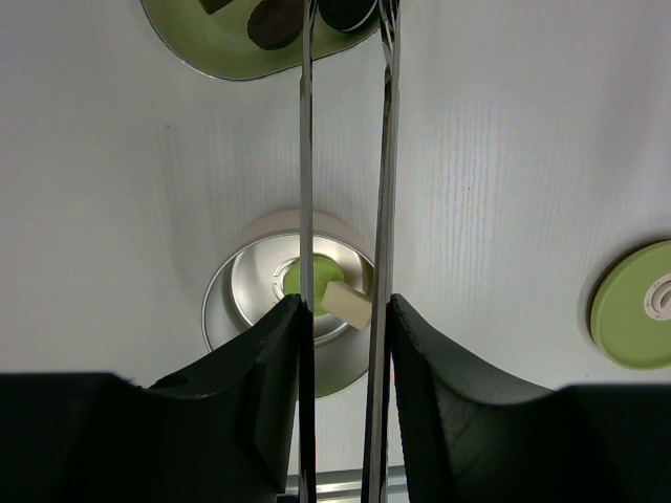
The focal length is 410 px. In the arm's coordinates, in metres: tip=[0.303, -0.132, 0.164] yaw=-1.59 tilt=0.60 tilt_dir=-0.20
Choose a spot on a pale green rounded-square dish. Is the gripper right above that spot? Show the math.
Pale green rounded-square dish: at (213, 44)
Spot straight below the gripper: (325, 234)
Offset right in the image: about -0.062 m
Offset up in the image: about 0.111 m
Image right, in the arm's axes = (cos(yaw), sin(yaw)) = (cos(-1.59), sin(-1.59)) = (-0.019, -1.000)
Image up, in the arm's axes = (-sin(yaw), cos(yaw)) = (1.000, -0.019)
Move = offset right * image right + offset up * image up = -0.062 * (-0.019, -1.000) + 0.111 * (1.000, -0.019) = (0.112, 0.060) m
Target = tip + move = (0.303, -0.132) + (0.112, 0.060) = (0.415, -0.072) m
Length of the move = sqrt(0.112^2 + 0.060^2) = 0.127 m
Lined up (within 0.02 m)? 0.127 >= 0.02, so no
